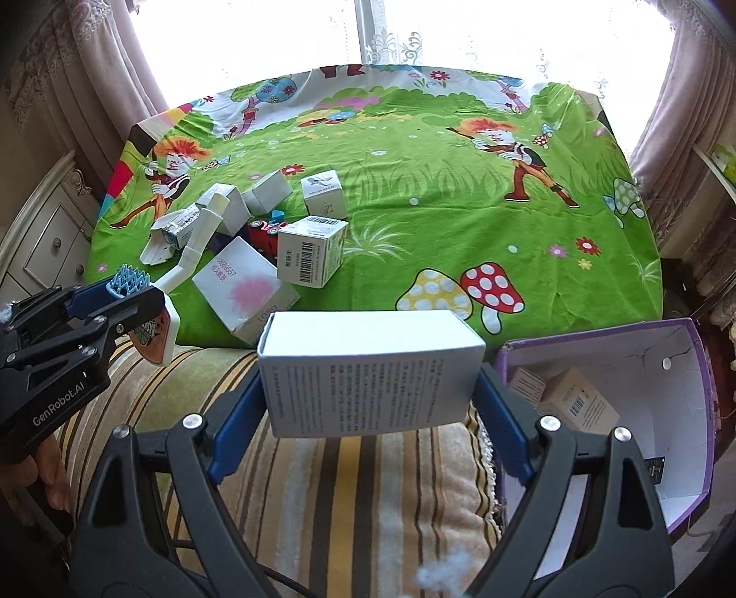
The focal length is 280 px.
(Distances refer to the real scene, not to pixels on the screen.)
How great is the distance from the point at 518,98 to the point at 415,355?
0.650 m

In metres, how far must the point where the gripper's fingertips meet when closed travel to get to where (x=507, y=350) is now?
0.126

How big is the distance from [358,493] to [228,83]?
2.918ft

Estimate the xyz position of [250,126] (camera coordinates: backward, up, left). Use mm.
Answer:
(-515, 354, 270)

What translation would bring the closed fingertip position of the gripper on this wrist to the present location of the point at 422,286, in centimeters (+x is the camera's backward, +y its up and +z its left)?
(-12.0, 3.6, -4.4)

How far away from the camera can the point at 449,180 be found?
0.331m

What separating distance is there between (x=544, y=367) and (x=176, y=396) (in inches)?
12.95

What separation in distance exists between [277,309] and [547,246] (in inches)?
10.96

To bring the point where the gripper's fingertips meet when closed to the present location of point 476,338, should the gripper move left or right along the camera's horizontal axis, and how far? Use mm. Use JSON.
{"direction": "right", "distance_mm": 39}

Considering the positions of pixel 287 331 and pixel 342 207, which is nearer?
pixel 287 331

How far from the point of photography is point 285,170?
1.237ft

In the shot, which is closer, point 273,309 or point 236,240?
point 273,309

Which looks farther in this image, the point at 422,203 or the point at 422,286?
the point at 422,203

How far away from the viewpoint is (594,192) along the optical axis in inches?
11.45

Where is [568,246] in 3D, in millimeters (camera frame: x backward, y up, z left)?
(-260, 44, -219)

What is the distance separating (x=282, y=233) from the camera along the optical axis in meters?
0.201

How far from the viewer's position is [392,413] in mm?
100

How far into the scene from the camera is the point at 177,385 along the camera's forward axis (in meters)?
0.154

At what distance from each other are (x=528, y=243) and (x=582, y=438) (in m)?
0.249

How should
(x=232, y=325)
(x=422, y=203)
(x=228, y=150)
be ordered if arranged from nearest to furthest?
(x=232, y=325) → (x=422, y=203) → (x=228, y=150)

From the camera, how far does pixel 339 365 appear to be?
0.090 m

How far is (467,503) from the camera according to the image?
108 mm

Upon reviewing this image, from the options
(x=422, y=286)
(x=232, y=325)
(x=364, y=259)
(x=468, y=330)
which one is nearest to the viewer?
(x=468, y=330)

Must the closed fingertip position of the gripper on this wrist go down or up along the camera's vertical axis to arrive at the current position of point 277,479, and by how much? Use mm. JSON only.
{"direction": "down", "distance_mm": 56}

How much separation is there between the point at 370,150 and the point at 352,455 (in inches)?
15.28

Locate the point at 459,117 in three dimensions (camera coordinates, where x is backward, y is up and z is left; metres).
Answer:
(-0.447, 0.315, -0.163)

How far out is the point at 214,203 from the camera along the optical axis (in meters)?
0.159
